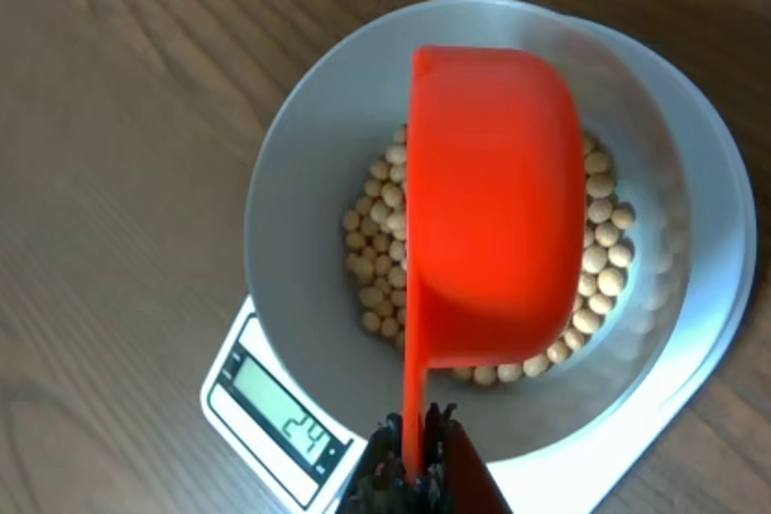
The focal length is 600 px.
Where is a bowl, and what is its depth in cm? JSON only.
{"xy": [342, 113], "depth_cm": 18.3}
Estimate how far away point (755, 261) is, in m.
0.197
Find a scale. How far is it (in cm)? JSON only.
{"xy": [293, 444], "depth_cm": 24.9}
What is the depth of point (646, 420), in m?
0.188
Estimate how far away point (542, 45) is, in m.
0.150
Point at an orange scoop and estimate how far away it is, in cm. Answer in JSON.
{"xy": [494, 137], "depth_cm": 9.2}
